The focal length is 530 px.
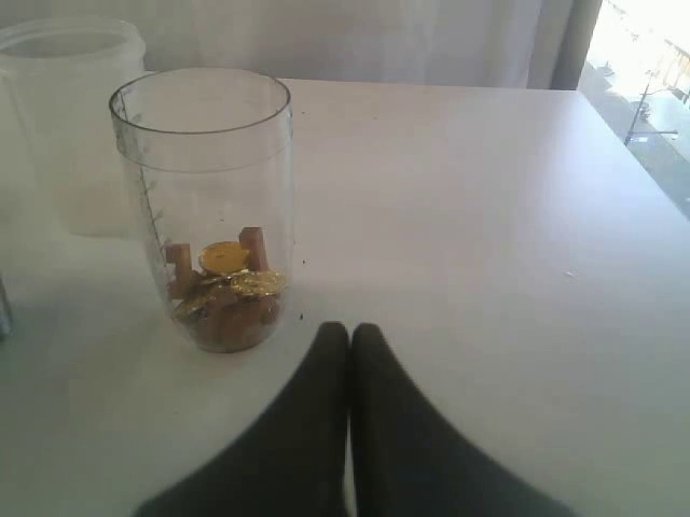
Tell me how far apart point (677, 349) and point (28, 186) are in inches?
21.14

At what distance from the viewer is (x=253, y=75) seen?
0.965 feet

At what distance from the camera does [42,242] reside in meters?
0.42

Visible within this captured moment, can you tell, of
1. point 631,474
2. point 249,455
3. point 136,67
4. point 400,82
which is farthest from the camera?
point 400,82

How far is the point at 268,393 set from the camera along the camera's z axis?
312 mm

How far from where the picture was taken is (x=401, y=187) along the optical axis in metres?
0.51

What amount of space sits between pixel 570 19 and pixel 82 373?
807 mm

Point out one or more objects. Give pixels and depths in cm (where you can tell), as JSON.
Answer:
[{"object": "frosted beaker", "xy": [77, 117]}, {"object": "measuring cup", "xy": [204, 206], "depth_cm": 26.1}]

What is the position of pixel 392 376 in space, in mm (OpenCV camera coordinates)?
(9, 24, 92)

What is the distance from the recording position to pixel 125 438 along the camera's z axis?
286 millimetres

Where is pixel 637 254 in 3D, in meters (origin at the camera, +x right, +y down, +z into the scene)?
(0.237, 0.014, 0.432)

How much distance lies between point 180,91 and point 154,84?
0.01 metres

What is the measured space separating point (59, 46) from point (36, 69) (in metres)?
0.08

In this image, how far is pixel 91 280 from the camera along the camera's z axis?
0.39 m

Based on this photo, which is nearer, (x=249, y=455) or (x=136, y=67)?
(x=249, y=455)

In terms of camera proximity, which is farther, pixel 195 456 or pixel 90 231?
pixel 90 231

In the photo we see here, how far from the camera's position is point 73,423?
29.2cm

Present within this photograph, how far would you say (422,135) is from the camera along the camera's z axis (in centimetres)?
60.6
